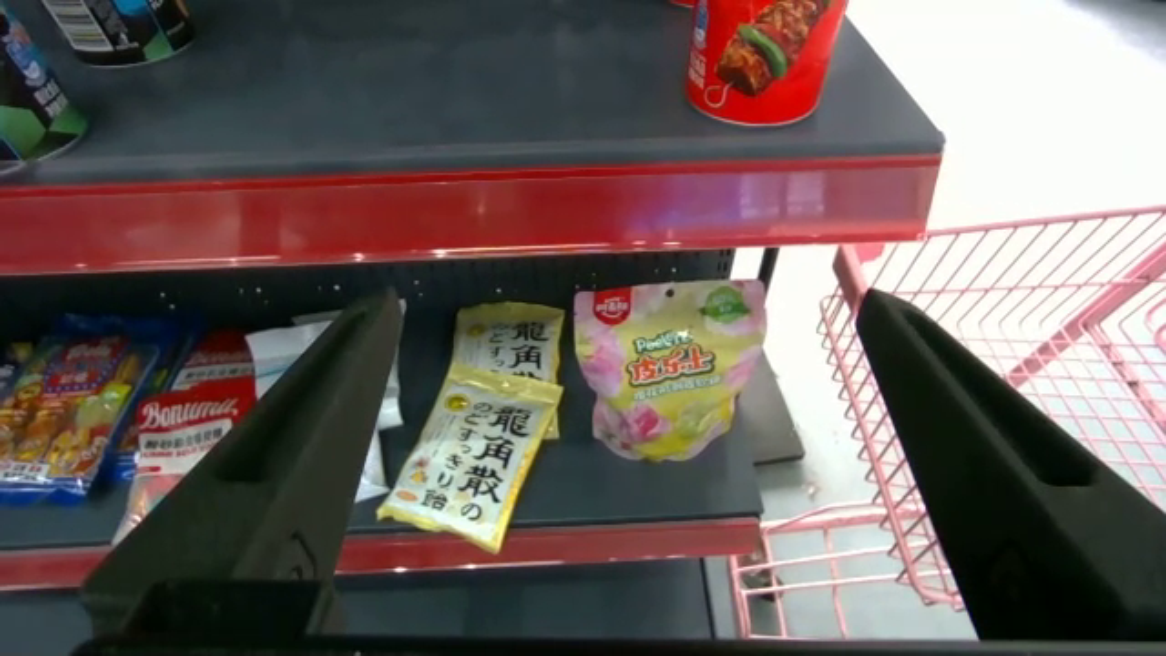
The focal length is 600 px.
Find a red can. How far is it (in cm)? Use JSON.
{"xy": [762, 39], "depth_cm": 25.5}
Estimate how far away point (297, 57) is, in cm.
34.8
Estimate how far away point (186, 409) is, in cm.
64.4
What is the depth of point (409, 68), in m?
0.335
